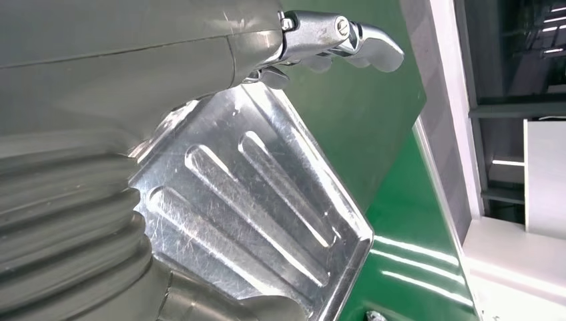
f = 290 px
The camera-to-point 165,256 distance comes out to 8 inches.
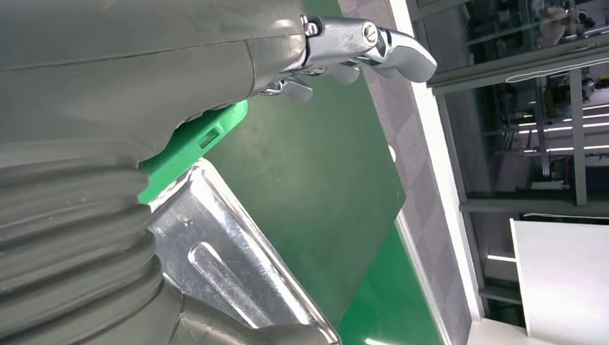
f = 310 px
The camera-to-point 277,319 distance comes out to 13 inches.
